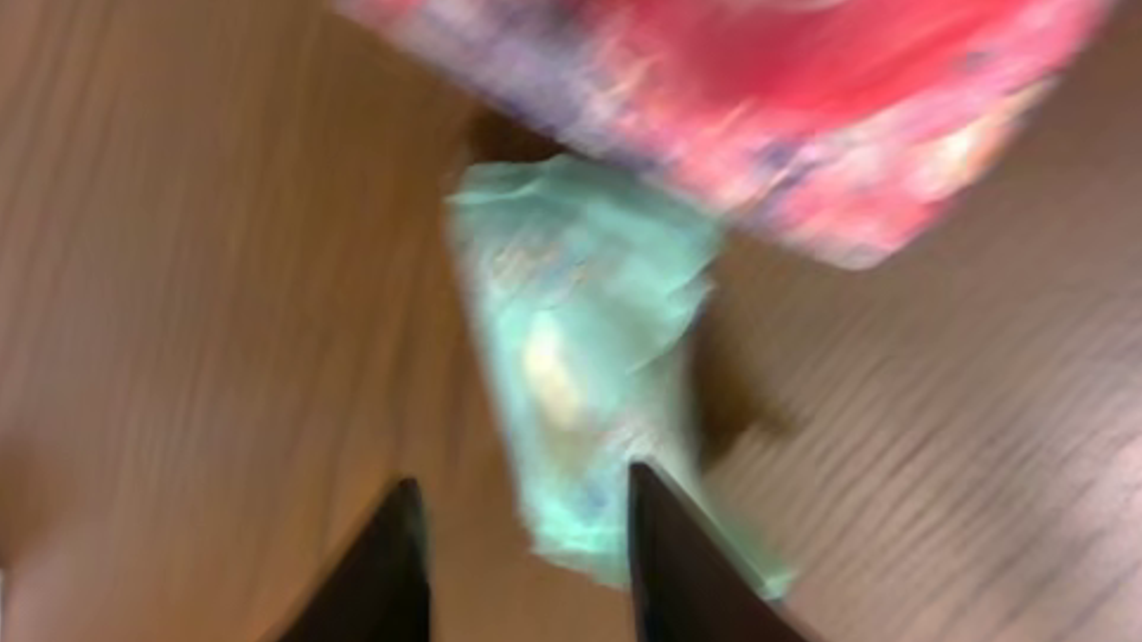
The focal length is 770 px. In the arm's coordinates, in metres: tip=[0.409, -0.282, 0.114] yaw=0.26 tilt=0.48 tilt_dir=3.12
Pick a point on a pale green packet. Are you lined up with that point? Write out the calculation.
Pale green packet: pixel (584, 249)
Going straight down, the gripper lands at: (680, 305)
Error right in the image ~ -0.024 m
Error up in the image ~ 0.008 m
Image right, in the arm's axes = (cos(yaw), sin(yaw)) = (cos(0.26), sin(0.26)) = (0.966, 0.257)
Image up, in the arm's axes = (-sin(yaw), cos(yaw)) = (-0.257, 0.966)
Move = error right * image right + error up * image up = -0.024 * (0.966, 0.257) + 0.008 * (-0.257, 0.966) = (-0.025, 0.002) m
Target = tip + move = (0.409, -0.282) + (-0.025, 0.002) = (0.384, -0.280) m
Length of the move = sqrt((-0.025)**2 + 0.002**2) = 0.025 m
Lined up (within 0.02 m)? 0.025 >= 0.02, so no
